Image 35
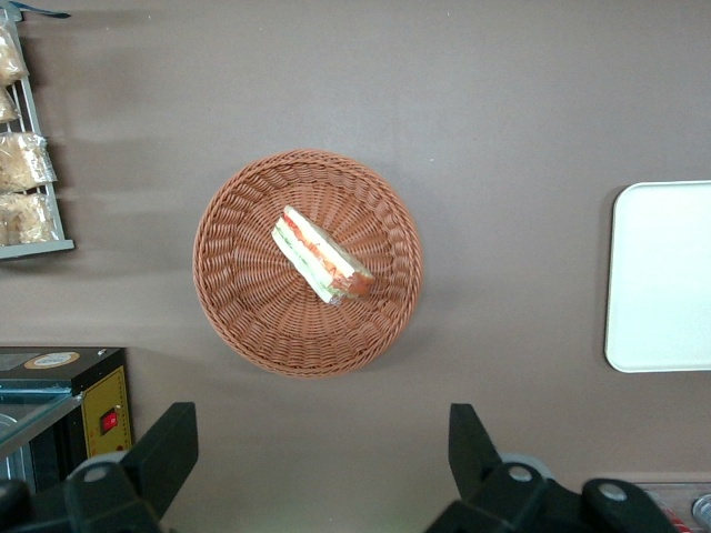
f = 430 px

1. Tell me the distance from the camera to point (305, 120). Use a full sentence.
The distance between the camera and point (305, 120) comes out to 57.2 centimeters.
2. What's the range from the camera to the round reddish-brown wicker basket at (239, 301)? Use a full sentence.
The estimated depth of the round reddish-brown wicker basket at (239, 301) from the camera is 59.8 centimeters.
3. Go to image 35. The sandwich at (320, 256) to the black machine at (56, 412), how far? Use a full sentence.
The 3D distance between the sandwich at (320, 256) and the black machine at (56, 412) comes to 34.9 centimeters.
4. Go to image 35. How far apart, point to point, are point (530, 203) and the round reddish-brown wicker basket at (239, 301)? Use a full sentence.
The round reddish-brown wicker basket at (239, 301) lies at a distance from point (530, 203) of about 42.2 centimeters.
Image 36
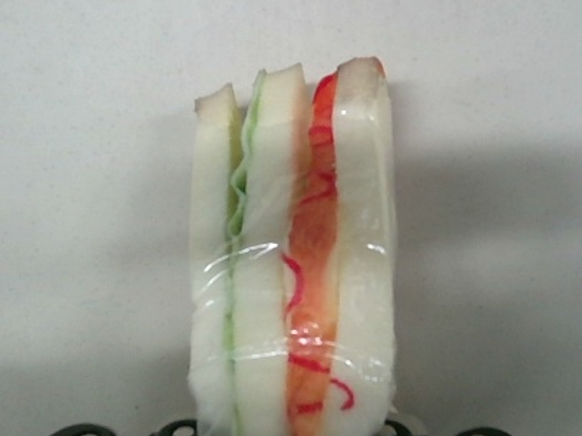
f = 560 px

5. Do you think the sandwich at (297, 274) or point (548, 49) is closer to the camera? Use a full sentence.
Between the sandwich at (297, 274) and point (548, 49), the lens is nearest to the sandwich at (297, 274).
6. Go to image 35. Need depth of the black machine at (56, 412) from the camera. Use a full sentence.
The z-distance from the camera to the black machine at (56, 412) is 48.6 centimeters.
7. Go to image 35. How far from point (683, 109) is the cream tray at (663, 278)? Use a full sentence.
From the cream tray at (663, 278) to point (683, 109) it is 22.5 centimeters.
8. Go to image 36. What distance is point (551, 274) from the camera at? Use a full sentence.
Relative to the camera, point (551, 274) sits at a depth of 18.5 centimeters.
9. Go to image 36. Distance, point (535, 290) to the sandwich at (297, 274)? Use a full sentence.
The estimated distance from the sandwich at (297, 274) to point (535, 290) is 10.9 centimeters.
